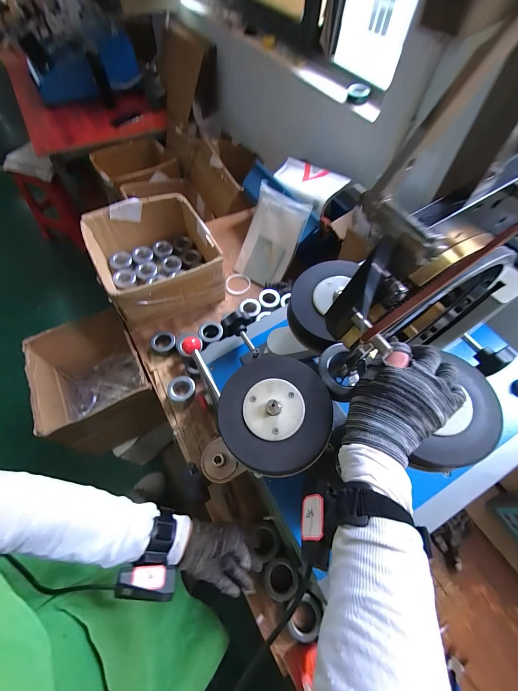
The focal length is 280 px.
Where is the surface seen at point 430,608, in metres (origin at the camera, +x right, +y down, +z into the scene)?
(0.111, 0.171, 0.180)

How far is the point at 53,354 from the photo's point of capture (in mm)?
891

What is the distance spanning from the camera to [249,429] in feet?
1.03

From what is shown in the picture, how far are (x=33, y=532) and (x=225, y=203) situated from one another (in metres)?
1.16

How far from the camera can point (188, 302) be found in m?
0.81

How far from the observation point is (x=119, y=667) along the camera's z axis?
0.34m

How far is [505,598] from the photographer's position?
0.56m

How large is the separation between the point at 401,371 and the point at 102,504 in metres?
0.39

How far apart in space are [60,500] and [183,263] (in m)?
0.75

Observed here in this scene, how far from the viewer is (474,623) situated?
540 millimetres

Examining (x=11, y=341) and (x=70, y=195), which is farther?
(x=11, y=341)

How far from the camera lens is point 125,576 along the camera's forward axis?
338 mm

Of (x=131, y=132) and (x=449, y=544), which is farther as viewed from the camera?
(x=131, y=132)

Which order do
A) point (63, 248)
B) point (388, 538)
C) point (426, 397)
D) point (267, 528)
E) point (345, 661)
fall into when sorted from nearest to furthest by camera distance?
point (345, 661) → point (388, 538) → point (426, 397) → point (267, 528) → point (63, 248)

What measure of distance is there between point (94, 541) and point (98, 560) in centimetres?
2.5

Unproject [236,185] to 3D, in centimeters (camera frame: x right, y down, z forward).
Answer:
(-8.3, -60.3, 104.2)

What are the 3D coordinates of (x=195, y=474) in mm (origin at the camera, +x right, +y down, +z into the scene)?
(-102, 206, 445)

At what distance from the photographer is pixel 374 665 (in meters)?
0.15

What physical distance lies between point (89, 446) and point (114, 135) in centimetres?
127.1

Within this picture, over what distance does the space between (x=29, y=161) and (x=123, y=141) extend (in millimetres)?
515

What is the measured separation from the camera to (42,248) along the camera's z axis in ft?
5.68

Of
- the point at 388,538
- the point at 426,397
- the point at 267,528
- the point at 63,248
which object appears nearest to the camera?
the point at 388,538

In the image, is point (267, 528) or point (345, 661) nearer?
point (345, 661)
